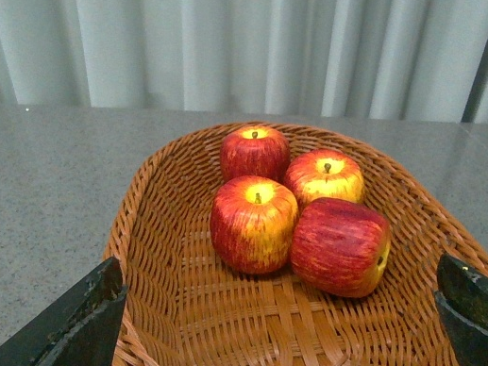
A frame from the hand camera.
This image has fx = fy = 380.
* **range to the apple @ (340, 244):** 24.2 cm
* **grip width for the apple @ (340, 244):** 6.6 cm
